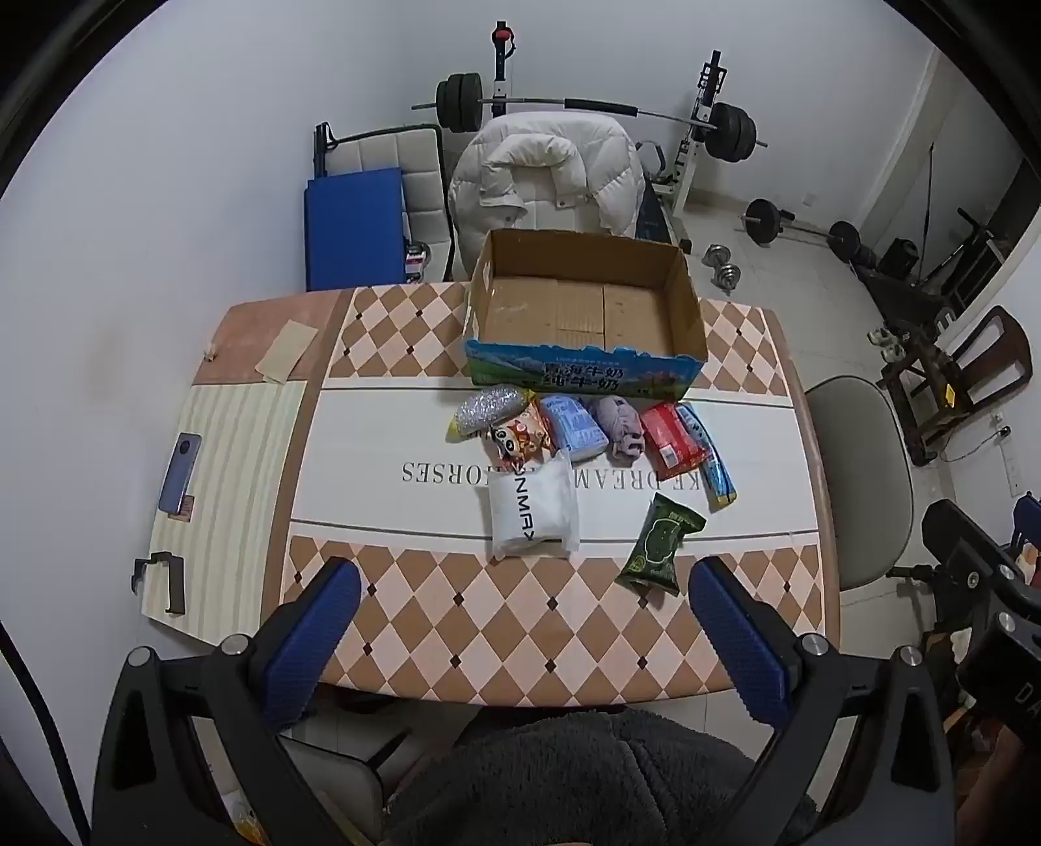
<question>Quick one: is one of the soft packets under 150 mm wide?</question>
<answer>Yes</answer>
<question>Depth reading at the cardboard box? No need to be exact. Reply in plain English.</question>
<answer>The z-distance from the camera to the cardboard box is 571 mm.</answer>
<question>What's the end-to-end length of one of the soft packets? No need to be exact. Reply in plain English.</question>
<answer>A ruler laid along the soft packets would read about 103 mm.</answer>
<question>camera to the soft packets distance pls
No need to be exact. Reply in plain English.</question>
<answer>In camera coordinates, the soft packets have a depth of 526 mm.</answer>
